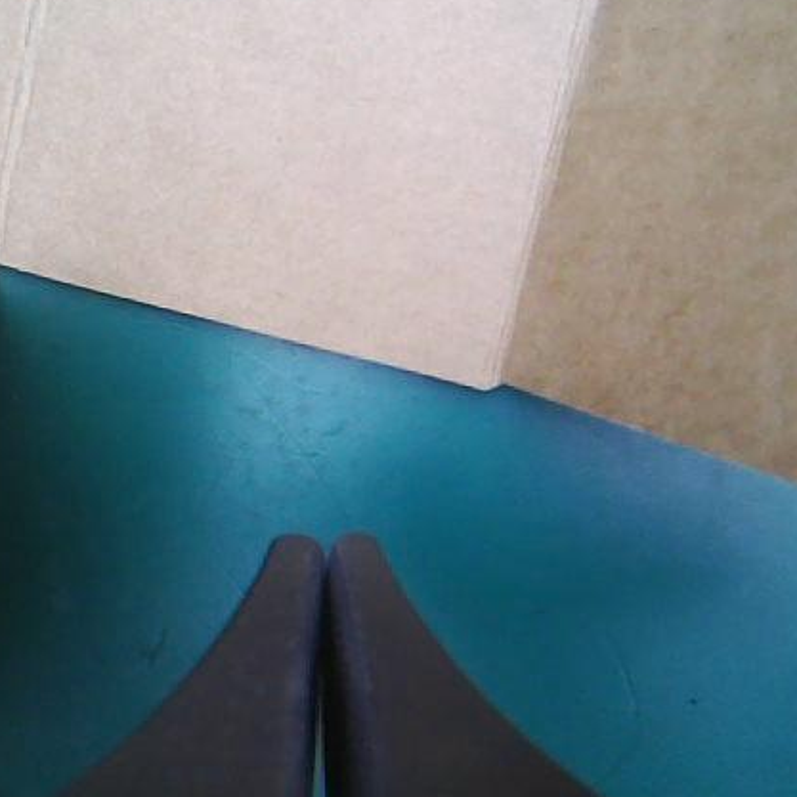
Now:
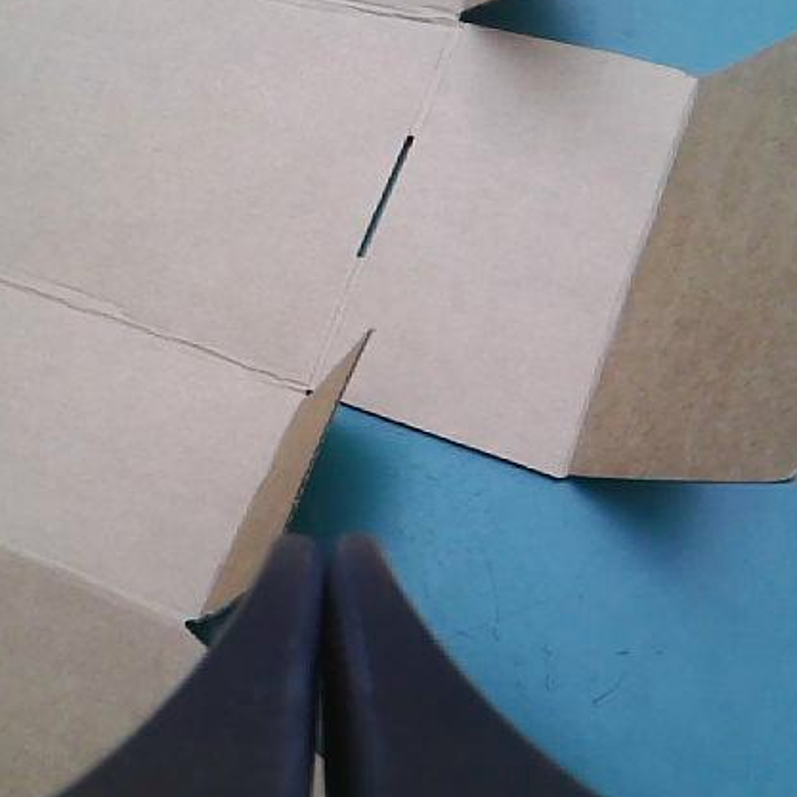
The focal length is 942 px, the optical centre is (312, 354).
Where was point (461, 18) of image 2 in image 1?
out of view
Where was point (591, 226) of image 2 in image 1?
out of view
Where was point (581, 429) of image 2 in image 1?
[526, 281]
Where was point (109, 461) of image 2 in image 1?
out of view
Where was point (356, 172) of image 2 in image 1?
out of view
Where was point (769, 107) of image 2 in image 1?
out of view
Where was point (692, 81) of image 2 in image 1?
out of view
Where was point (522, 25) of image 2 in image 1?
out of view
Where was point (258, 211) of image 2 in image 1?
out of view
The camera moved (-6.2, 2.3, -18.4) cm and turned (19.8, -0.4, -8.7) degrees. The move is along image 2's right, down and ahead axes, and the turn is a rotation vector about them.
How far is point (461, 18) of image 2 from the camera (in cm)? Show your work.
Match in image 1: out of view, so can't triangulate
Depth ≈ 41.7 cm
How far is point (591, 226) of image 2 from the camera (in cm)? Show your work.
Match in image 1: out of view, so can't triangulate
Depth ≈ 37.3 cm
